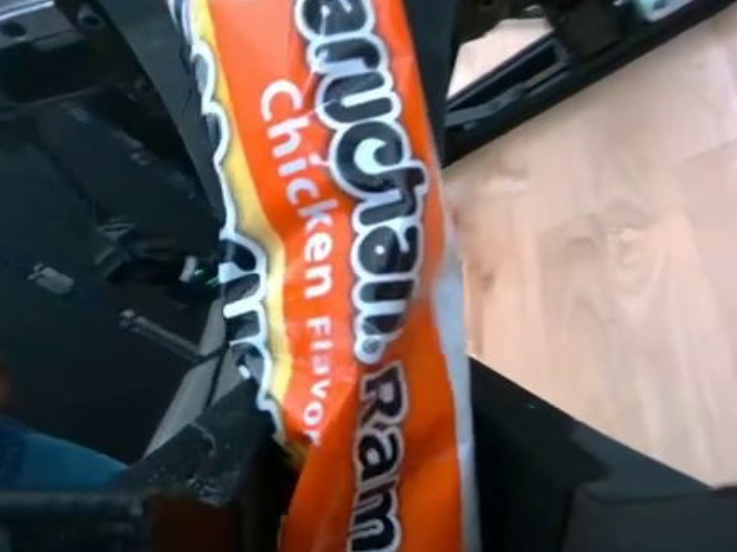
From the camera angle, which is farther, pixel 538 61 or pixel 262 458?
pixel 538 61

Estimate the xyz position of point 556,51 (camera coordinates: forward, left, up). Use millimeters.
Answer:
(488, -159, 193)

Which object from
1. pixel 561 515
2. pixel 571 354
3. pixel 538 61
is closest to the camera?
pixel 561 515

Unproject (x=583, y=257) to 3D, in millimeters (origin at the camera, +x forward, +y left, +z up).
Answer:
(385, -143, 12)

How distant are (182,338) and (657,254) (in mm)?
2516

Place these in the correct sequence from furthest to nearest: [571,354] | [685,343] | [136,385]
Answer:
[136,385], [571,354], [685,343]

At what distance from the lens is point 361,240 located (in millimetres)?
70

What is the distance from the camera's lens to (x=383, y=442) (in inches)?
2.81

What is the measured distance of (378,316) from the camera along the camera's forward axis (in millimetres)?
69

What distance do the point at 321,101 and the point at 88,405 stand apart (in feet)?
8.146

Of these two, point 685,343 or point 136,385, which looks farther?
point 136,385

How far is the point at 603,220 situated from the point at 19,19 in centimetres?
36.1

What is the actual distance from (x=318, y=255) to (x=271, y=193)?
0.035ft

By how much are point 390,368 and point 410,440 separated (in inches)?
0.41

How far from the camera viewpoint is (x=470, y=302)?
43.4 centimetres

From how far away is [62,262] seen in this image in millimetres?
2223

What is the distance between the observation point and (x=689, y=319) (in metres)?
0.316

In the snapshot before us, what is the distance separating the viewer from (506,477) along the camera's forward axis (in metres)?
0.075

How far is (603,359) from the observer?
1.107 feet

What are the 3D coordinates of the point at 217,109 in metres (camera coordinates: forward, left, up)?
(0.073, 0.021, 0.023)

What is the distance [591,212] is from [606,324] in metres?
0.091

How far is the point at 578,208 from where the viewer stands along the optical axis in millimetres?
410
